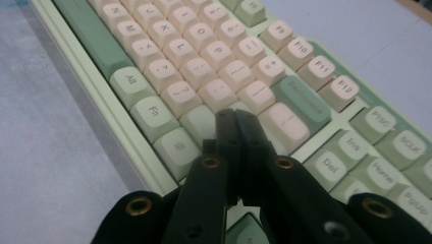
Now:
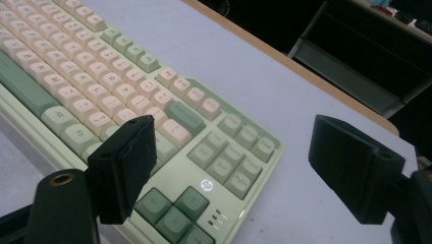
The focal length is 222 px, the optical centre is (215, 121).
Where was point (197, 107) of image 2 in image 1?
[319, 86]
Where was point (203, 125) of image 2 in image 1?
[328, 119]
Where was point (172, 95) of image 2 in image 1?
[283, 63]
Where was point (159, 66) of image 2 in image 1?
[265, 18]
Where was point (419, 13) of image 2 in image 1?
out of view
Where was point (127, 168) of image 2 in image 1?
on the gripper
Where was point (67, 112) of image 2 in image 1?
[141, 77]
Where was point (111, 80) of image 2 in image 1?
[200, 35]
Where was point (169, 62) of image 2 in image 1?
[271, 14]
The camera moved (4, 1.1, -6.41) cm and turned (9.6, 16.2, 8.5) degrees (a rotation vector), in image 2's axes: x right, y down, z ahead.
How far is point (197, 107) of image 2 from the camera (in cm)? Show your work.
Match in image 1: (319, 86)
Lens distortion: small
Without the rotation = (319, 86) rotated by (-9.6, -16.2, -8.5) degrees = (246, 116)
Shift in x = 246 - 197 = 49 px
Pixels from centre = 246 - 215 = 31 px
Depth = (focal length * move right - pixels from centre * move ahead) / shift = (222 * 4 - 31 * (-6.41)) / 49 = (888 - (-198.71)) / 49 = 1086.71 / 49 = 22.2 cm
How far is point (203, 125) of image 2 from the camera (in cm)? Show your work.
Match in image 1: (328, 119)
Lens distortion: small
Without the rotation = (328, 119) rotated by (-9.6, -16.2, -8.5) degrees = (259, 144)
Shift in x = 259 - 203 = 56 px
Pixels from centre = 259 - 215 = 44 px
Depth = (focal length * move right - pixels from centre * move ahead) / shift = (222 * 4 - 44 * (-6.41)) / 56 = (888 - (-282.04)) / 56 = 1170.04 / 56 = 20.9 cm
